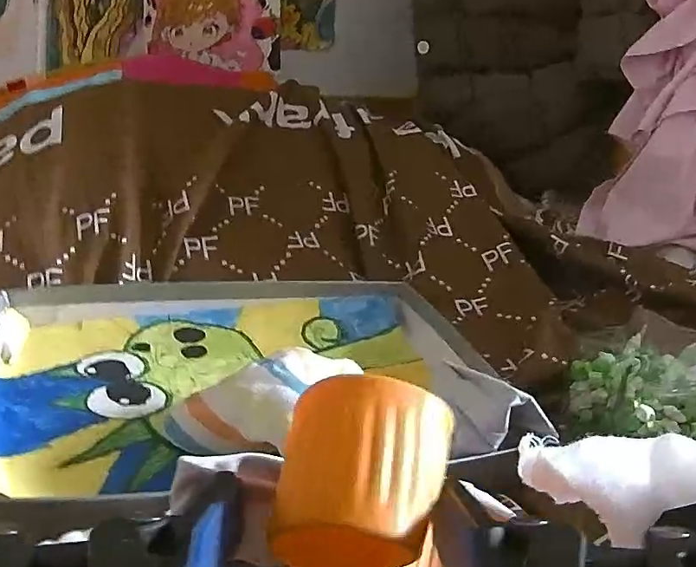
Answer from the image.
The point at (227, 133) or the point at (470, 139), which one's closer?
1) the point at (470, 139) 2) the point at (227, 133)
2)
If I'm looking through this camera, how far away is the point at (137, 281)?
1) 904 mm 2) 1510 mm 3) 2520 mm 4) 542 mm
4)
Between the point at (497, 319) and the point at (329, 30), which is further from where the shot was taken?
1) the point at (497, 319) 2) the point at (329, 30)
2)
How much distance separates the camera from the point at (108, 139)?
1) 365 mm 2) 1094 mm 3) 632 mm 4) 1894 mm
3)
